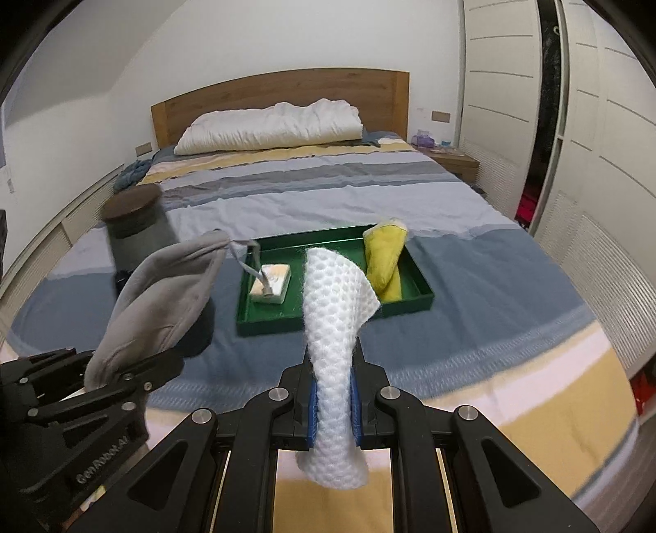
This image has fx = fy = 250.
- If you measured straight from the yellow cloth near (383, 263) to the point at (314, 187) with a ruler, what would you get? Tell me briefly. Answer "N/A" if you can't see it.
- My estimate is 524 mm.
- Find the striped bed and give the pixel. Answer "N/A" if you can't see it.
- (472, 295)
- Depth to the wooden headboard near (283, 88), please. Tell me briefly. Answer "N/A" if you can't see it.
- About 1350 mm from the camera.
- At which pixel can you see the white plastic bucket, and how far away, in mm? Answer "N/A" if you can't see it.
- N/A
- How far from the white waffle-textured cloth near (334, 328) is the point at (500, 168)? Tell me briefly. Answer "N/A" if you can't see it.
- About 1832 mm, straight-line.
